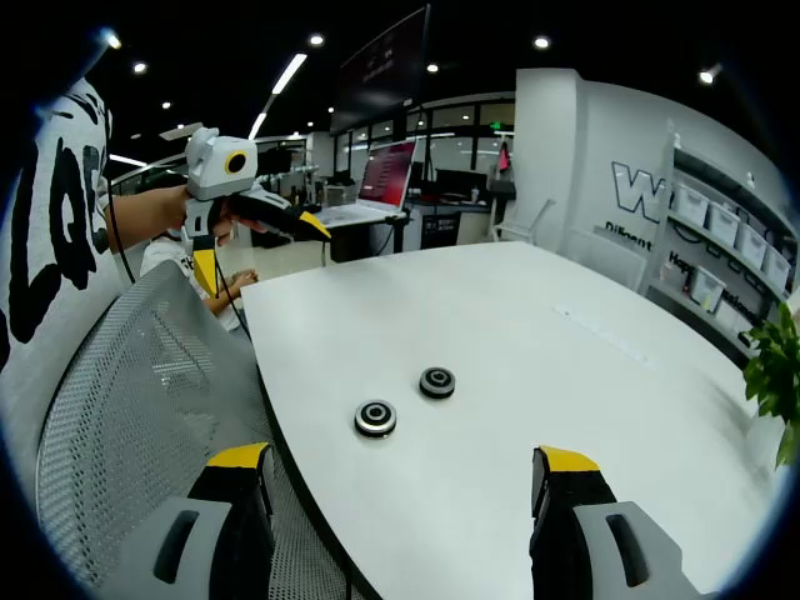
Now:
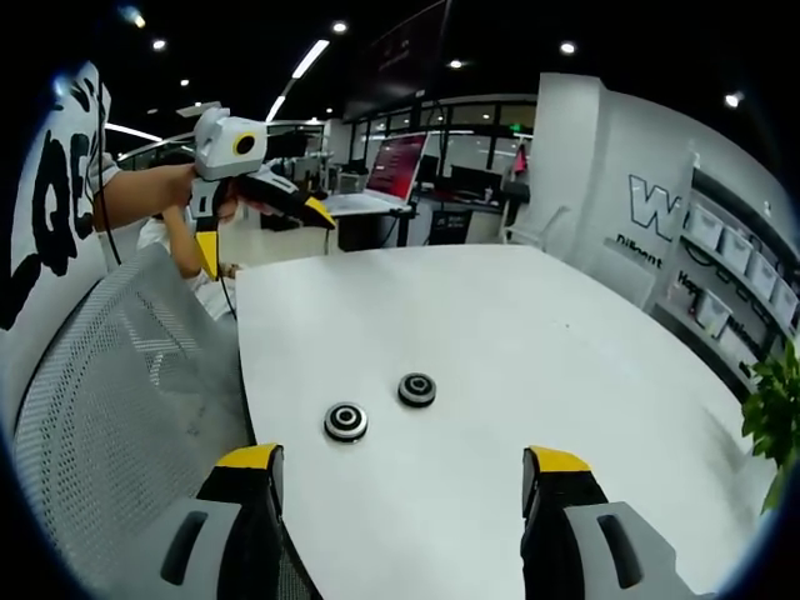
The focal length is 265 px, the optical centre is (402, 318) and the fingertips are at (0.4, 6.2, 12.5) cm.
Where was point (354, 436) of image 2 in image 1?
[384, 431]
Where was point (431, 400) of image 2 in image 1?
[452, 391]
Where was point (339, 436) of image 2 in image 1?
[370, 432]
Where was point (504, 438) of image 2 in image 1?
[523, 424]
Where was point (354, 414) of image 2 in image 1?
[383, 410]
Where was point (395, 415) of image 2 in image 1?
[420, 408]
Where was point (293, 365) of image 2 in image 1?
[314, 370]
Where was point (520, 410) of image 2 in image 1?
[534, 398]
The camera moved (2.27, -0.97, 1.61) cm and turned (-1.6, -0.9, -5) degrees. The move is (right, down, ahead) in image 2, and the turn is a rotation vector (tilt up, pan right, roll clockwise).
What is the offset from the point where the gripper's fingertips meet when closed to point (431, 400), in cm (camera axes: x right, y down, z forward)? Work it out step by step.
In image 1: (452, 391)
Lens distortion: small
Without the rotation = (452, 391) rotated by (1.6, 0.9, 5) degrees = (450, 388)
Disparity in x = 450 - 431 = 19 px
Pixels from centre = 450 - 402 = 48 px
Depth = (focal length * move right - pixels from centre * move ahead) / disparity = (265 * 2.27 - 48 * 1.61) / 19 = (601.55 - 77.28) / 19 = 524.27 / 19 = 27.6 cm
Right of the camera: about 3.2 cm
Down from the camera: about 8.9 cm
Offset = (right, down, depth) - fingertips = (3.2, 8.9, 27.6) - (0.4, 6.2, 12.5) = (2.8, 2.7, 15.1) cm
Between the fingers? no
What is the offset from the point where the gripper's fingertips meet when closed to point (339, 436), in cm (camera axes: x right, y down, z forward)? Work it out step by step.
In image 1: (370, 432)
Lens distortion: too large to triangulate
Depth by eye: about 22.5 cm
Right of the camera: about -5.9 cm
Down from the camera: about 11.0 cm
Offset = (right, down, depth) - fingertips = (-5.9, 11.0, 22.5) - (0.4, 6.2, 12.5) = (-6.3, 4.8, 10.0) cm
Between the fingers? no
